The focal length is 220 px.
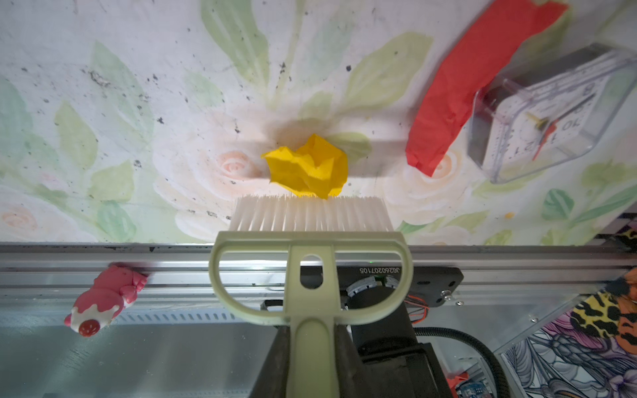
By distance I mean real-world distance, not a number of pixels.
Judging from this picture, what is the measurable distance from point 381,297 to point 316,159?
13.7cm

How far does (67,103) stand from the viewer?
0.134m

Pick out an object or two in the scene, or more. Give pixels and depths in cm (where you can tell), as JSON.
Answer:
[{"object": "brush", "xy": [311, 221], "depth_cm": 13.8}, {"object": "clear-cased clock", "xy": [538, 120]}, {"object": "yellow scrap", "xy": [309, 166], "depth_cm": 14.1}]

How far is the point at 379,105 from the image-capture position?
14.2 cm

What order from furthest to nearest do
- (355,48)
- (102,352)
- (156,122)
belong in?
(102,352) > (156,122) > (355,48)

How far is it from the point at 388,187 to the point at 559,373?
0.437m

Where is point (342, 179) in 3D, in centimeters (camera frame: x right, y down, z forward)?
(2.1, -2.0, 15.5)

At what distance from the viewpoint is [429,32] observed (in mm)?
119

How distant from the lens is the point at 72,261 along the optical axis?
22.3 cm

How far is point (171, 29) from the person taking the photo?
114mm

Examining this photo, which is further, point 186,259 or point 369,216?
point 186,259

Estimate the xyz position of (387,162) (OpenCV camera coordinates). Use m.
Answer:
(0.056, -0.033, 0.168)

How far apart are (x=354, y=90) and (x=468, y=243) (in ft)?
0.651

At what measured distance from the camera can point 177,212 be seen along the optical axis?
189 mm

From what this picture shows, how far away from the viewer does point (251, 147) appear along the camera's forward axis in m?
0.156

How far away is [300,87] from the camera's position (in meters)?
0.133

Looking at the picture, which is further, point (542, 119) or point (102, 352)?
point (102, 352)

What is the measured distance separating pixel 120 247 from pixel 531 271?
0.452 metres
